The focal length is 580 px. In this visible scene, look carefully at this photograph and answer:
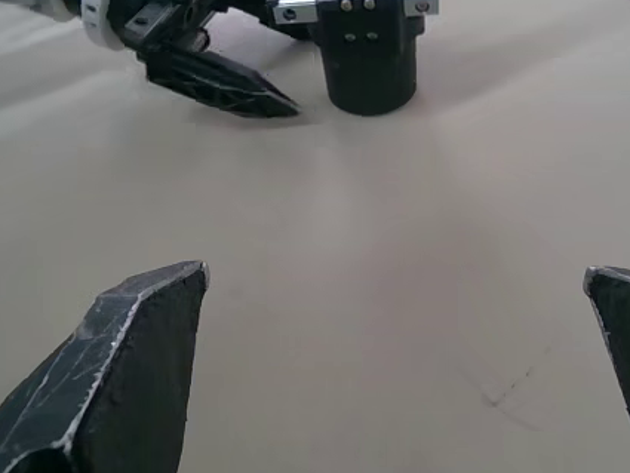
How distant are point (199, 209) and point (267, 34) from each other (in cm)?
14.4

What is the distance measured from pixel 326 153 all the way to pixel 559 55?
144 mm

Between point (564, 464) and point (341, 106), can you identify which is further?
point (341, 106)

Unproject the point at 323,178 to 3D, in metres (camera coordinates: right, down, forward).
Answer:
(0.004, -0.027, 0.272)

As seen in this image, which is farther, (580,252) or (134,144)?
(134,144)

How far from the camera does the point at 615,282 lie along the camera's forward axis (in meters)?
0.09

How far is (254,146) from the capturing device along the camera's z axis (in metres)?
0.29

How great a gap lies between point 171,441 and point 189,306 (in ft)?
0.07

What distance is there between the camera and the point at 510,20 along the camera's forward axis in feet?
1.10

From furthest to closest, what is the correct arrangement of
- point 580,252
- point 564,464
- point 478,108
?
point 478,108 → point 580,252 → point 564,464

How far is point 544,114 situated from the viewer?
10.96 inches

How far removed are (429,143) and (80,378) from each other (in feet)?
0.77

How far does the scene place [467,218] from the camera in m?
0.24

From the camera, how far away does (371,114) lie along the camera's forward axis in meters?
0.30

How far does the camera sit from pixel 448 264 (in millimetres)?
229

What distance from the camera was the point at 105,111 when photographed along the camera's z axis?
33.0 centimetres

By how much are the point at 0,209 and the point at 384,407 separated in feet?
0.69

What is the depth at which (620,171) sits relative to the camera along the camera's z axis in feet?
0.81

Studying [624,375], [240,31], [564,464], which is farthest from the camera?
[240,31]

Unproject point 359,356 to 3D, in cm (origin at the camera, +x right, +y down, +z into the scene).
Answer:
(1.6, 4.3, 21.0)

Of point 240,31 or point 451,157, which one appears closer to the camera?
point 451,157

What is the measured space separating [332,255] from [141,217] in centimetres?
9.3

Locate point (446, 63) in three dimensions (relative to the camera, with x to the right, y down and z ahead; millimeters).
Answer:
(73, -97, 317)
